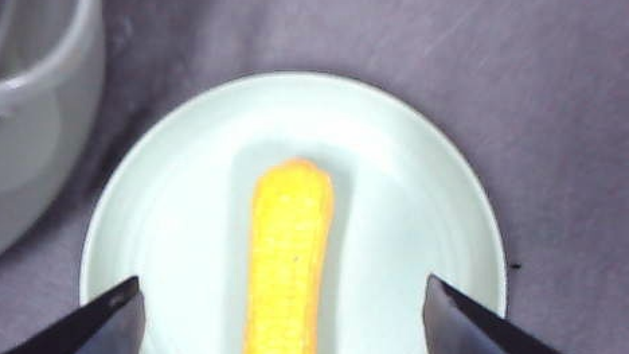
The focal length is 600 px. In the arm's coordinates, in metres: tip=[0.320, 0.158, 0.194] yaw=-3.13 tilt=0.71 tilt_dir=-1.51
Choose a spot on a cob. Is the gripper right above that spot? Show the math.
Cob: at (285, 306)
Going straight down, the gripper lands at: (295, 338)
Gap right in the image: about -0.004 m
Gap up in the image: about 0.014 m
Image right, in the arm's axes = (cos(yaw), sin(yaw)) = (cos(-3.13), sin(-3.13)) = (-1.000, -0.012)
Image up, in the arm's axes = (-sin(yaw), cos(yaw)) = (0.012, -1.000)
Move = gap right * image right + gap up * image up = -0.004 * (-1.000, -0.012) + 0.014 * (0.012, -1.000) = (0.004, -0.014) m
Goal = tip + move = (0.320, 0.158) + (0.004, -0.014) = (0.324, 0.144) m
Length of the move = sqrt(0.004^2 + (-0.014)^2) = 0.015 m
Lined up (within 0.02 m)? 0.015 < 0.02, so yes
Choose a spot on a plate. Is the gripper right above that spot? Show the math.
Plate: at (167, 218)
Going straight down, the gripper lands at: (295, 338)
Gap right in the image: about -0.067 m
Gap up in the image: about 0.062 m
Image right, in the arm's axes = (cos(yaw), sin(yaw)) = (cos(-3.13), sin(-3.13)) = (-1.000, -0.012)
Image up, in the arm's axes = (-sin(yaw), cos(yaw)) = (0.012, -1.000)
Move = gap right * image right + gap up * image up = -0.067 * (-1.000, -0.012) + 0.062 * (0.012, -1.000) = (0.068, -0.061) m
Goal = tip + move = (0.320, 0.158) + (0.068, -0.061) = (0.388, 0.097) m
Length of the move = sqrt(0.068^2 + (-0.061)^2) = 0.091 m
Lined up (within 0.02 m)? 0.091 >= 0.02, so no
